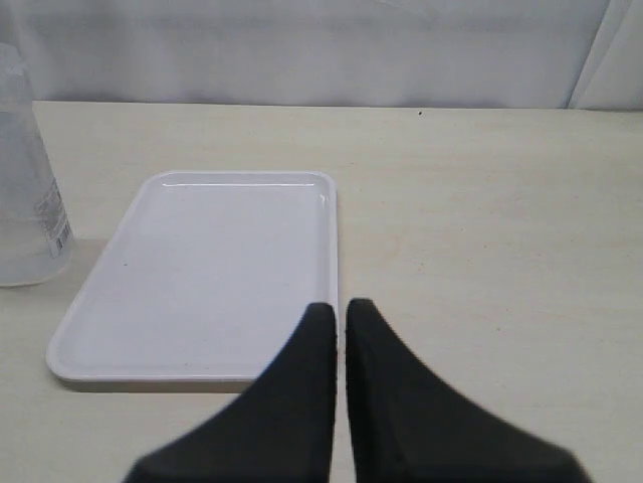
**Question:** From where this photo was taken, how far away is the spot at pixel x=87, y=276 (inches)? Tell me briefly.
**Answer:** The distance between the lens and the spot at pixel x=87, y=276 is 15.2 inches.

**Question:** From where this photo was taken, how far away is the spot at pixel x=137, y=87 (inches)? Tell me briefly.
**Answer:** The distance between the lens and the spot at pixel x=137, y=87 is 25.3 inches.

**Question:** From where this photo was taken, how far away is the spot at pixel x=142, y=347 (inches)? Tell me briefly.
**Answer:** The distance between the lens and the spot at pixel x=142, y=347 is 13.0 inches.

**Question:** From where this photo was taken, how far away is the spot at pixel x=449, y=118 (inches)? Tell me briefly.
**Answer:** The distance between the lens and the spot at pixel x=449, y=118 is 25.1 inches.

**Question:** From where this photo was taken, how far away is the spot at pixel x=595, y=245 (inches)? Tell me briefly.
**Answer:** The distance between the lens and the spot at pixel x=595, y=245 is 16.9 inches.

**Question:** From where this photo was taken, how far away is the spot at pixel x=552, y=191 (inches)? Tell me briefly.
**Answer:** The distance between the lens and the spot at pixel x=552, y=191 is 19.6 inches.

